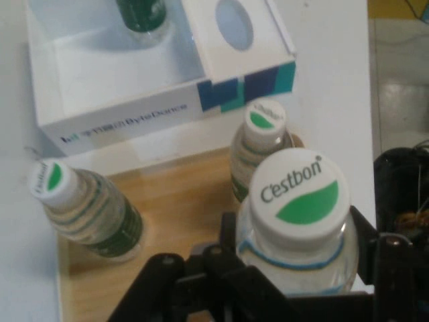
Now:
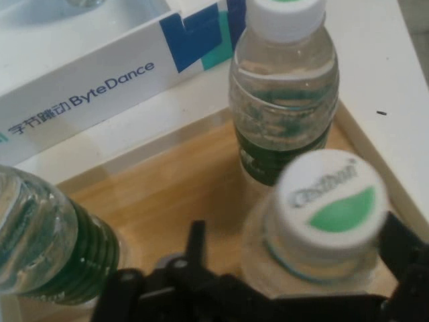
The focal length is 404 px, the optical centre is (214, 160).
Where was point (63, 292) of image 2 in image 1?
[106, 249]
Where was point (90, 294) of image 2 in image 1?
[120, 252]
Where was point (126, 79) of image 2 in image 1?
[166, 112]
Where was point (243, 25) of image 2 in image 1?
[254, 89]
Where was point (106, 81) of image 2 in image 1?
[153, 112]
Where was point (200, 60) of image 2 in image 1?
[219, 105]
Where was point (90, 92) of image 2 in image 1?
[140, 117]
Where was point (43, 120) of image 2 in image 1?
[105, 130]
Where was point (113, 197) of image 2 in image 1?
[142, 191]
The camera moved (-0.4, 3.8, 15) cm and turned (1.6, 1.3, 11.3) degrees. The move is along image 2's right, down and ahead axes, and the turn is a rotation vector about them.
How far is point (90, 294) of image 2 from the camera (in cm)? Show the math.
In image 1: (120, 252)
Lens distortion: small
Corrected for the turn = (120, 252) rotated by (-1.6, -1.3, -11.3) degrees = (131, 282)
Shift in x = 131 - 90 = 41 px
Pixels from centre = 131 - 214 = -83 px
Depth = (focal length * move right - pixels from centre * move ahead) / shift = (404 * (-0.4) - (-83) * 15) / 41 = (-161.6 - (-1245)) / 41 = 1083.4 / 41 = 26.4 cm
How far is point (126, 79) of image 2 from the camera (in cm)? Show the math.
In image 1: (166, 112)
Lens distortion: small
Corrected for the turn = (166, 112) rotated by (-1.6, -1.3, -11.3) degrees = (149, 134)
Shift in y = 134 - 79 = 55 px
Pixels from centre = 134 - 160 = -26 px
Depth = (focal length * move down - pixels from centre * move ahead) / shift = (404 * 3.8 - (-26) * 15) / 55 = (1535.2 - (-390)) / 55 = 1925.2 / 55 = 35.0 cm
